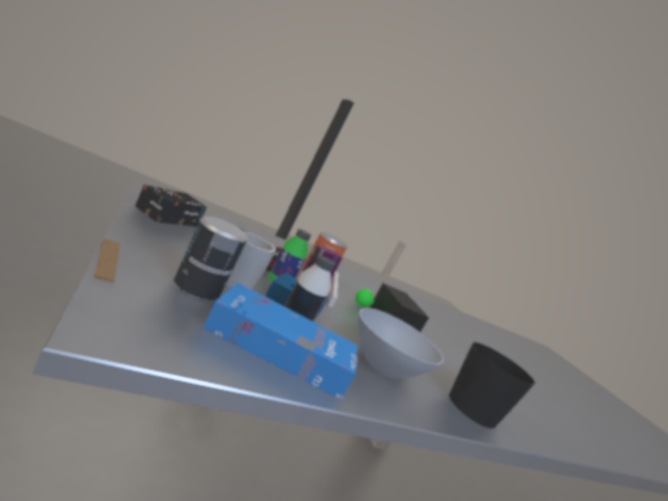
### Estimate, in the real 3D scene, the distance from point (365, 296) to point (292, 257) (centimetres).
22.2 centimeters

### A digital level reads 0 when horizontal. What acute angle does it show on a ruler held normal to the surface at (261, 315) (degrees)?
89 deg

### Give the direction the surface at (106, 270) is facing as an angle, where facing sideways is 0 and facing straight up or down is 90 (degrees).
89 deg

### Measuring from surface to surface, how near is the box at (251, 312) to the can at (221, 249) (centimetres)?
1.6 centimeters

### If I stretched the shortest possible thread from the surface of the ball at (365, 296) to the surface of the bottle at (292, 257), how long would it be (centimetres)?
17.2 centimeters

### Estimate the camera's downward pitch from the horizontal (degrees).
11 deg

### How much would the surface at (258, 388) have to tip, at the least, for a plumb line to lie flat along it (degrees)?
89 deg

